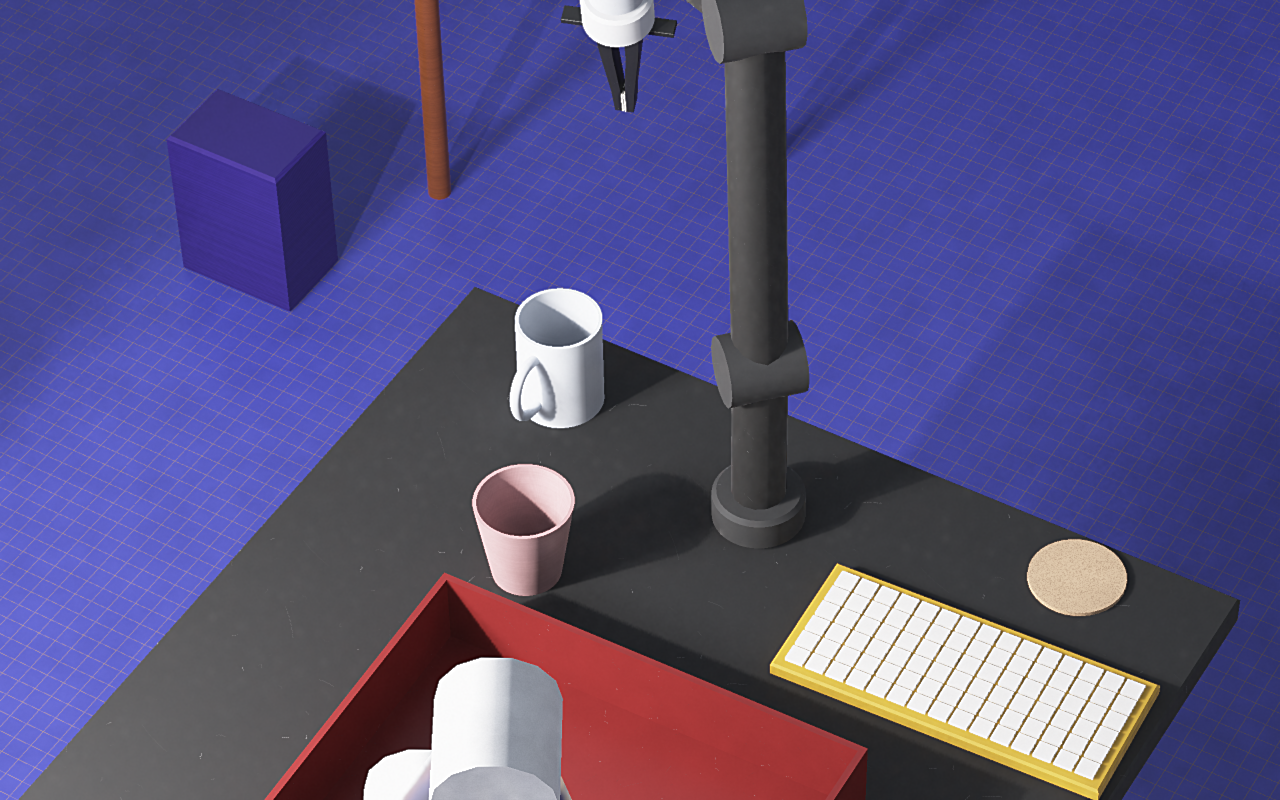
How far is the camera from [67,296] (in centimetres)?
462.3

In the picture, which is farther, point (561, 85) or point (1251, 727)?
point (561, 85)

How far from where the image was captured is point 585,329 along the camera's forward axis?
3.539 metres

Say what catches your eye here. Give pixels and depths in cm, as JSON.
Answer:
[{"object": "coaster", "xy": [1077, 577], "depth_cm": 339.5}, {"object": "keyboard", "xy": [966, 681], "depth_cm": 329.7}]

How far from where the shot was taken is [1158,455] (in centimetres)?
441.8

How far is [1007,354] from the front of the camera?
4.534m

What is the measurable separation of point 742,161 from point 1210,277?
158.4cm

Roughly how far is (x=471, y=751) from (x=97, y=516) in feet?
6.360

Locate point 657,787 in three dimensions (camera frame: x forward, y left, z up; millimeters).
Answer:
(3240, -14, -320)

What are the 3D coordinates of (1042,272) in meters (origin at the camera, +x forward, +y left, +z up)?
(4.628, -0.474, 0.150)

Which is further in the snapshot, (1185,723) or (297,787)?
(1185,723)

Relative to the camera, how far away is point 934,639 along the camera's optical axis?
3330mm

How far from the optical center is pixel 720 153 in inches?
188.30

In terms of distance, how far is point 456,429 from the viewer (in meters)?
3.535

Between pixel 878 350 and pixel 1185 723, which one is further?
pixel 878 350

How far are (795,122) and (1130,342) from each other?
0.541 meters

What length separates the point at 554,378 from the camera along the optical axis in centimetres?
349.0

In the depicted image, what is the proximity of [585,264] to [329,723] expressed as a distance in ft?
4.993
